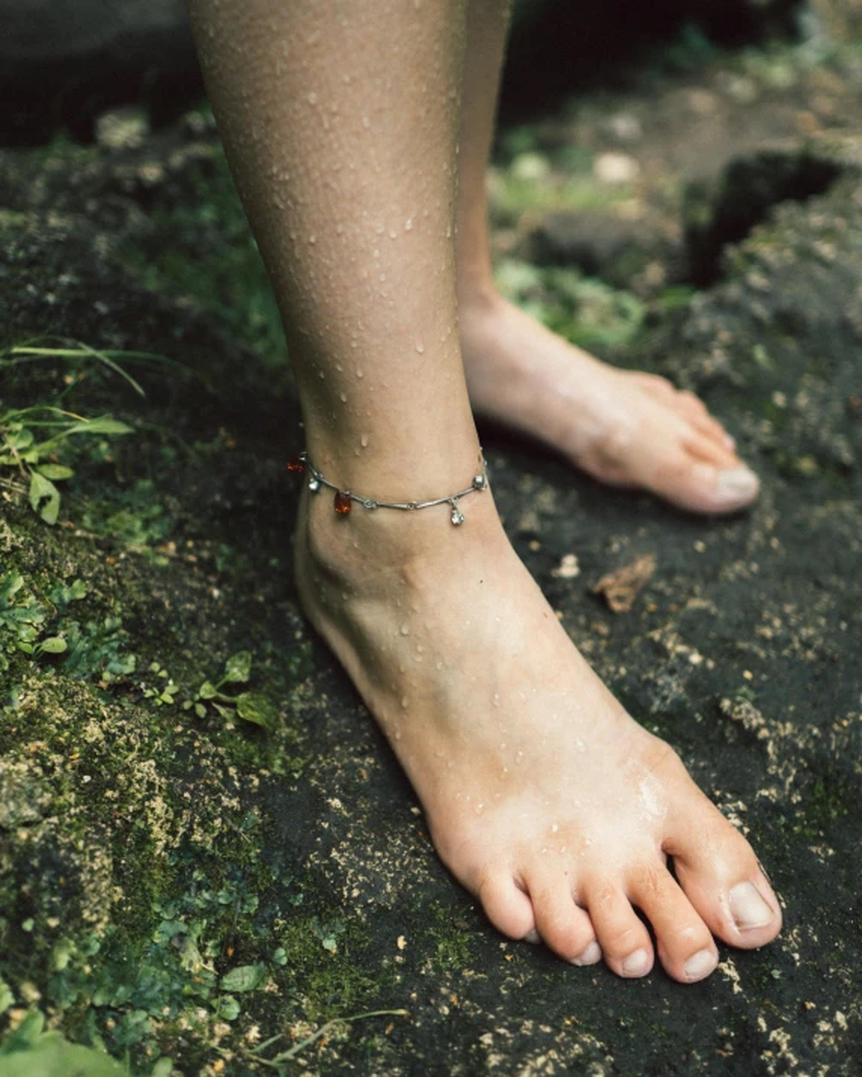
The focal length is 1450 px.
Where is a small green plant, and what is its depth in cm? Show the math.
Position in the image: (238, 702)
Edge pixels: (202, 684), (278, 714)
Size in pixels = sqrt((278 - 202)^2 + (714 - 684)^2) = 82 px
Real size: about 3.0 cm
Distance = focal length * real size / size in pixels = 1450 * 3.0 / 82 = 53.0 cm
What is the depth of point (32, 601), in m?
0.50
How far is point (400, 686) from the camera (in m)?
0.54
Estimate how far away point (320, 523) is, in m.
0.55
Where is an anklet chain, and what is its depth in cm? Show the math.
Position in the image: (374, 503)
Edge pixels: (288, 470), (486, 488)
Size in pixels = sqrt((486 - 288)^2 + (488 - 470)^2) = 199 px
Real size: about 7.3 cm
Distance = focal length * real size / size in pixels = 1450 * 7.3 / 199 = 53.2 cm
